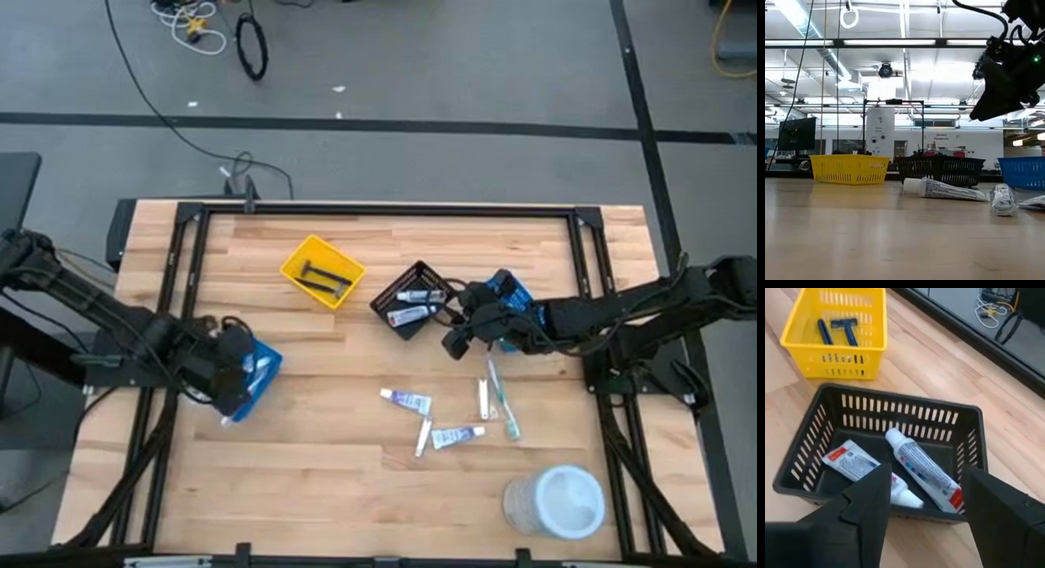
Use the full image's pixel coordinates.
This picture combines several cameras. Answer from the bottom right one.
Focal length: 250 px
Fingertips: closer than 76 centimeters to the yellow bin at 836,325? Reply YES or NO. YES
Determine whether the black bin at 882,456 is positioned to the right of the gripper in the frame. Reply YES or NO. NO
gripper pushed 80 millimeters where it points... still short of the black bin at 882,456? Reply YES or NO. YES
